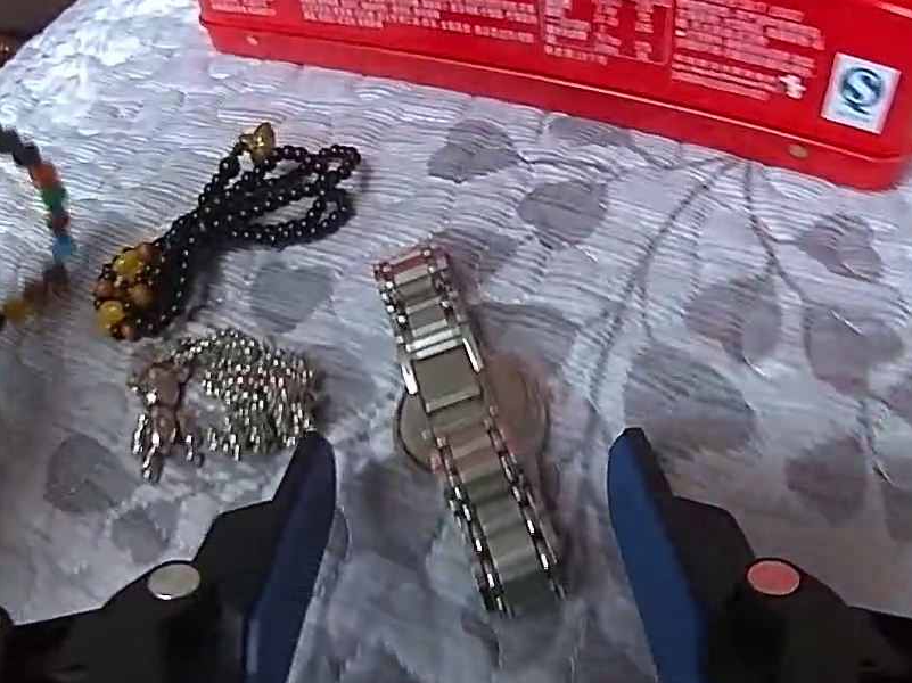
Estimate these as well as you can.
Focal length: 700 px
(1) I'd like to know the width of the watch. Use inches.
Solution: 0.6 inches
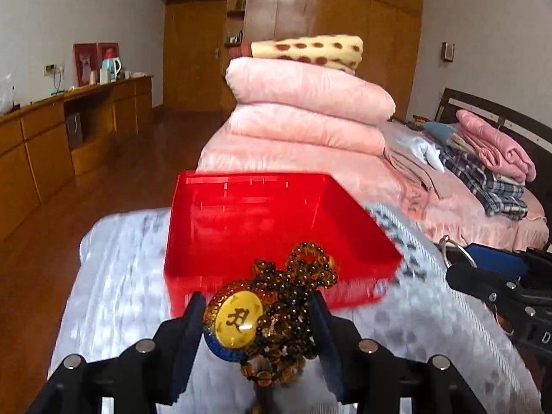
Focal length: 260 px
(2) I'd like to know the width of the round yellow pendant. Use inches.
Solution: 0.7 inches
